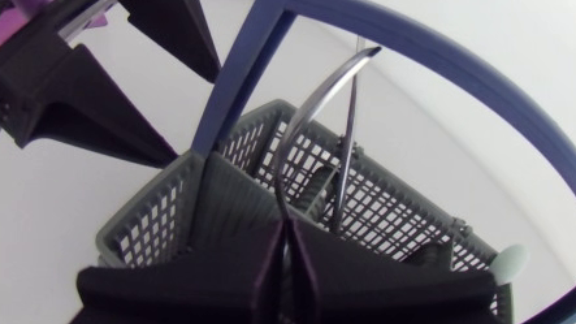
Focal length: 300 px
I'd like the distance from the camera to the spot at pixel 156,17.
Its depth is about 156 millimetres.
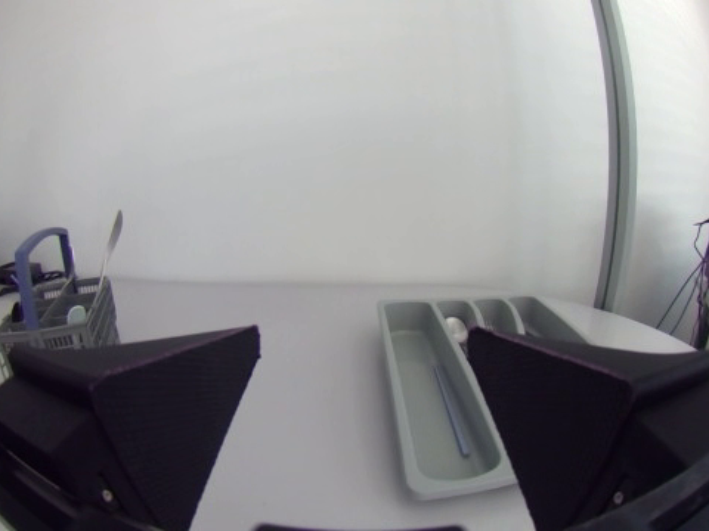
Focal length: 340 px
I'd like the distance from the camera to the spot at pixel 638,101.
Its depth is about 666 millimetres.
